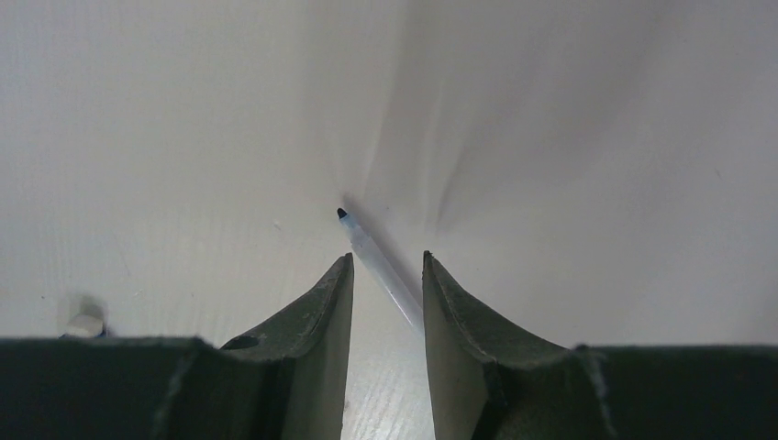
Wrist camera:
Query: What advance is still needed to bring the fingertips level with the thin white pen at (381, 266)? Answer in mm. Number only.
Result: 9
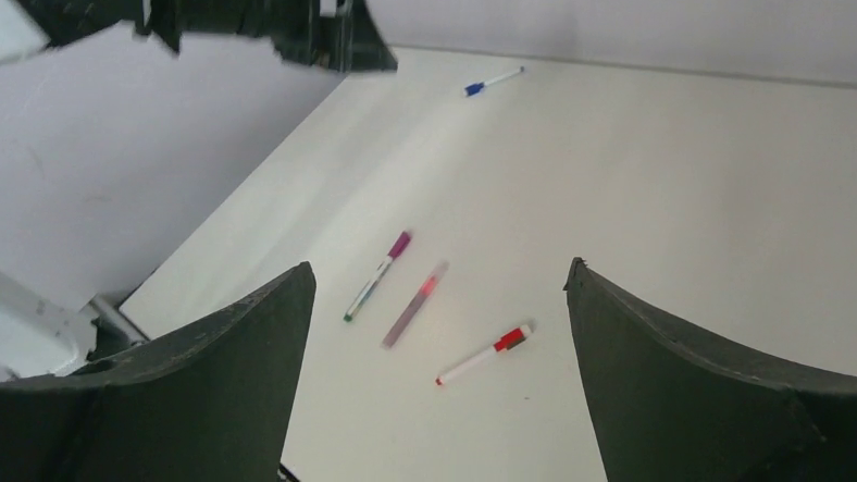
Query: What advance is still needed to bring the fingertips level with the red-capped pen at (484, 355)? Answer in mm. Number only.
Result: 122
